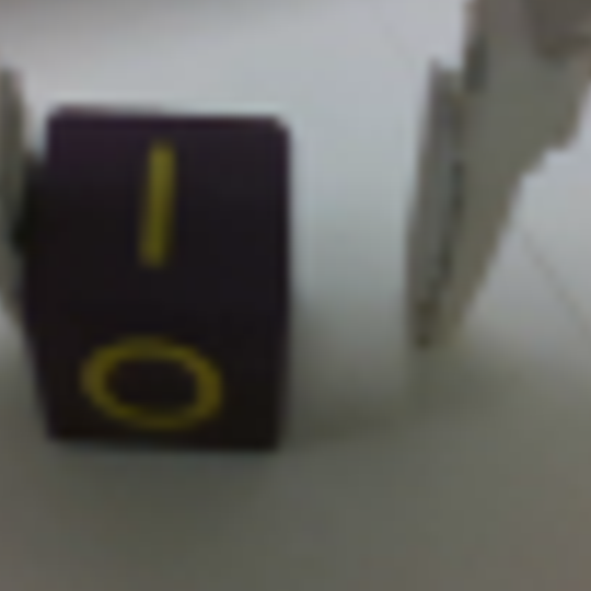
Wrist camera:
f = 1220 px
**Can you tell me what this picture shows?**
A dark block with a yellow line and a yellow ring on it sits on a pale surface between the jaws of a gripper.

**quick q: the spot at pixel <272, 480> under 40 cm from the cam?**
yes

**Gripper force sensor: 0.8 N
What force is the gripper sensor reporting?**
The gripper force sensor reads 0.8 N.

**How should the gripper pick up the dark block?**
Close the jaws gently on its sides

**Give me the depth of the spot at pixel <144, 295>.**
14.0 cm

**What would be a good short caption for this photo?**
Dark block with yellow markings

